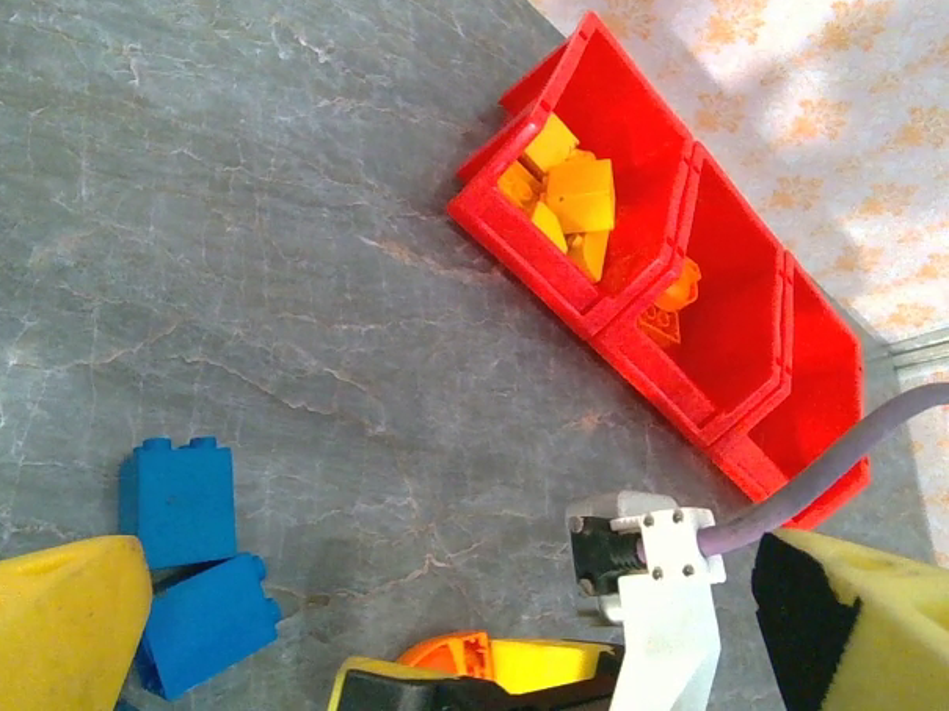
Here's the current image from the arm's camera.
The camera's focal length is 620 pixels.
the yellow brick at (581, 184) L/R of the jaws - Right
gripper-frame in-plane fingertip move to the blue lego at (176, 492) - Left 3.6 inches / down 2.6 inches
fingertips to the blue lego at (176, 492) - 5.8 inches
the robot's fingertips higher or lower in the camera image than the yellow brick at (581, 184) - Lower
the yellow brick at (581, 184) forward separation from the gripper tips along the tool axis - 12.6 inches
